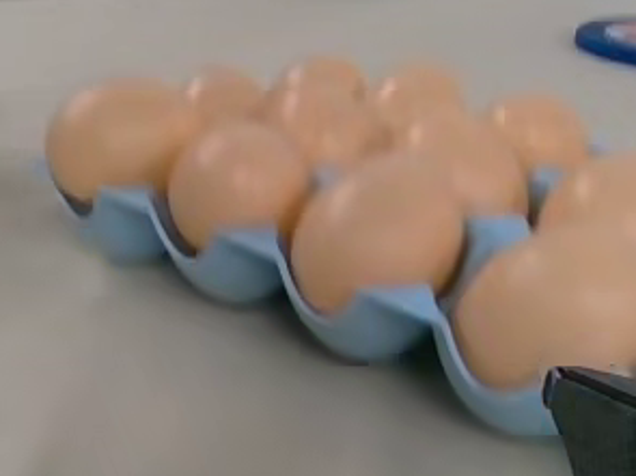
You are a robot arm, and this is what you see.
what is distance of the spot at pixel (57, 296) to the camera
Roughly 273mm.
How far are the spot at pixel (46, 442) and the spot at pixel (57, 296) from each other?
Roughly 78mm.
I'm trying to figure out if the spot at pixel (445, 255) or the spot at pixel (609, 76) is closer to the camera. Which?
The spot at pixel (445, 255).
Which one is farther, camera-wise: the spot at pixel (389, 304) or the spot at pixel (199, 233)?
The spot at pixel (199, 233).
